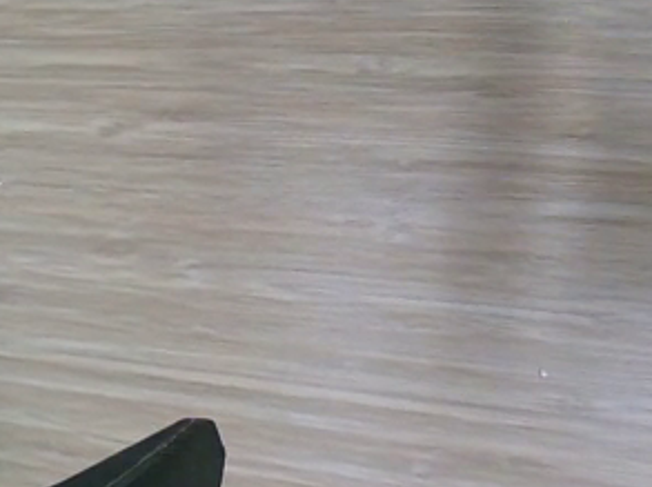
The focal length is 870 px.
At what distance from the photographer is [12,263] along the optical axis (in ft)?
1.13

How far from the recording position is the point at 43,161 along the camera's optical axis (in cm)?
32.9

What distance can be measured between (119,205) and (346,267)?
8.6 centimetres

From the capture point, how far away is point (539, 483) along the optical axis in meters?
0.27

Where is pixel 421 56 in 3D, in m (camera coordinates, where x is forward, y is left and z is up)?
(0.263, -0.029, 0.055)

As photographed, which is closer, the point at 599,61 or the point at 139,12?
the point at 599,61

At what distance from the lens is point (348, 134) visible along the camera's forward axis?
10.92 inches

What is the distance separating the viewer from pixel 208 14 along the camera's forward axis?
29.1 centimetres

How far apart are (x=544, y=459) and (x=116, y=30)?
0.20 m

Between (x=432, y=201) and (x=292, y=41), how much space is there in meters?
0.07

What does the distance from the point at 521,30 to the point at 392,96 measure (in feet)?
0.14

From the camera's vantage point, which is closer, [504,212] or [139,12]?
[504,212]

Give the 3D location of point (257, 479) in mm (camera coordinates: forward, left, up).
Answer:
(317, 25, -86)

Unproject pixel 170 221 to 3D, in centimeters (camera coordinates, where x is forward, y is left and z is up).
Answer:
(31.2, 5.2, 0.7)

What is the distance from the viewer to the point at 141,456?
126 millimetres

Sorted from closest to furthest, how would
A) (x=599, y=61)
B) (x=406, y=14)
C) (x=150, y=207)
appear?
(x=599, y=61), (x=406, y=14), (x=150, y=207)

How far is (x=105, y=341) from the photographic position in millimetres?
333

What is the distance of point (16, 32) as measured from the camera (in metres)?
0.32

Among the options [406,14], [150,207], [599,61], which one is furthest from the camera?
[150,207]

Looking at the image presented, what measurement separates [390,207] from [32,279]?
0.478ft

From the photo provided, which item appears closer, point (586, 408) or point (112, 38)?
point (586, 408)

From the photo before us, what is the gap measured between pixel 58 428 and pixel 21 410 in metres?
0.02

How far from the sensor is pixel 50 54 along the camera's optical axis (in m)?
0.32
